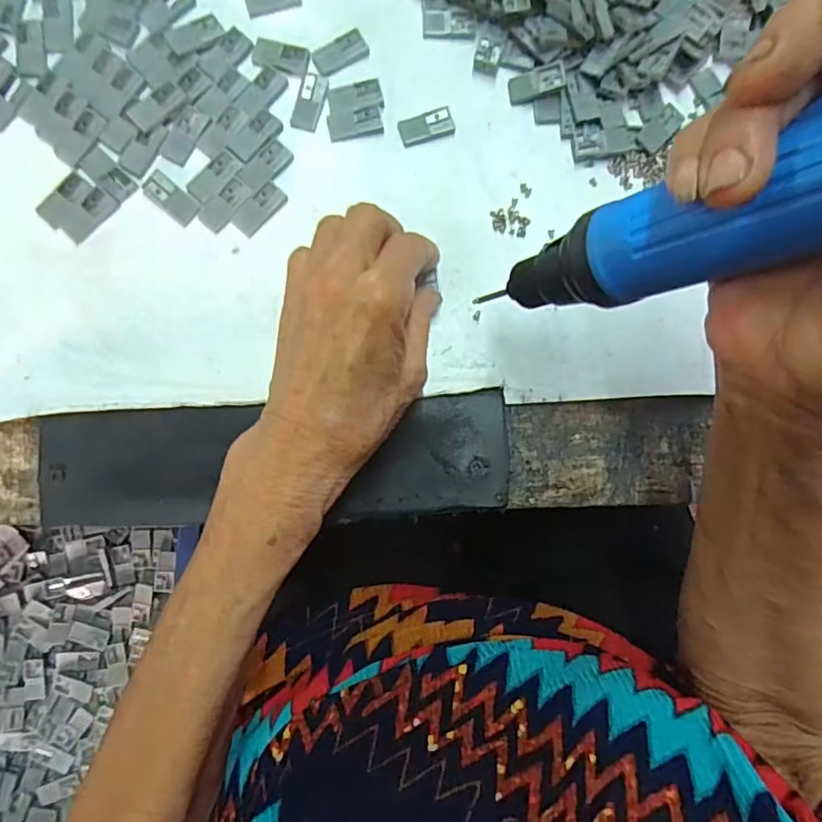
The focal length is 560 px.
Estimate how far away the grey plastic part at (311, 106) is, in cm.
28.6
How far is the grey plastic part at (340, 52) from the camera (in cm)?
29.0
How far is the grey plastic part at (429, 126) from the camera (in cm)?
29.0
